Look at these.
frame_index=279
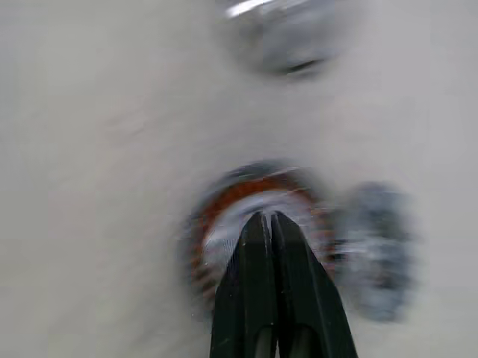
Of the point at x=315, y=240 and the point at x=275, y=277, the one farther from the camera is the point at x=315, y=240.
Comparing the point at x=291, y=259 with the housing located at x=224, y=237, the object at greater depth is the housing located at x=224, y=237.
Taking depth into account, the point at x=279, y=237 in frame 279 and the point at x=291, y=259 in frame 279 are 1 centimeter apart.
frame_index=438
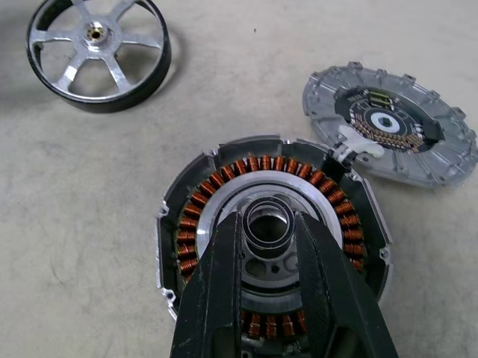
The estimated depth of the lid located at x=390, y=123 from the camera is 15 centimeters.
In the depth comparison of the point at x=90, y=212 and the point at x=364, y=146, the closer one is the point at x=364, y=146.
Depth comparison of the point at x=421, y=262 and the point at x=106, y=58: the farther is the point at x=106, y=58.
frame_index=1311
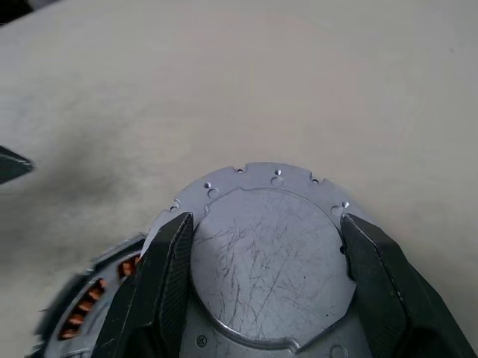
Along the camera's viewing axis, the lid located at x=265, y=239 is 10 centimeters out.
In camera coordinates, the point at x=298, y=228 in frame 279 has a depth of 9 centimeters.
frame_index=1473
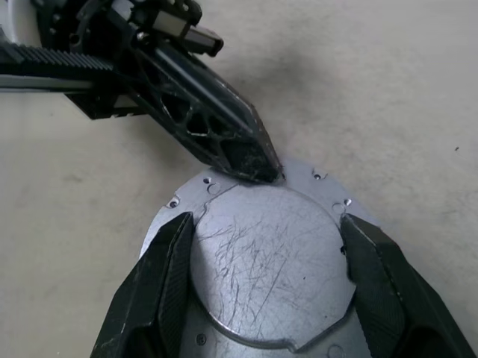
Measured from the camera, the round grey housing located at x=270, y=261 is 9 centimeters away.
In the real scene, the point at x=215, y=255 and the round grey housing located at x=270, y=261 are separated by 2 centimeters, point to point.
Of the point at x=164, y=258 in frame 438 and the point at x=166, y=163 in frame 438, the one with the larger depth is the point at x=166, y=163 in frame 438.
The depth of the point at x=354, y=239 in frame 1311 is 9 centimeters.
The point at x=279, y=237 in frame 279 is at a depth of 8 centimeters.
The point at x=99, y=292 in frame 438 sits 13 centimeters from the camera.
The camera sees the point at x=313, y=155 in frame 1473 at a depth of 15 centimeters.
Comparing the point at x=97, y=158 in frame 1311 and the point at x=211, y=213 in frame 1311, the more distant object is the point at x=97, y=158 in frame 1311.
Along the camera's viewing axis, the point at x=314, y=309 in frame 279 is 6 centimeters out.
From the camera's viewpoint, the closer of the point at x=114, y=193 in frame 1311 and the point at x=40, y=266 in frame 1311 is the point at x=40, y=266 in frame 1311.
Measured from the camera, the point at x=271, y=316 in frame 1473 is 8 centimeters away.
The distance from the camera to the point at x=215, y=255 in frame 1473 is 10 centimeters.
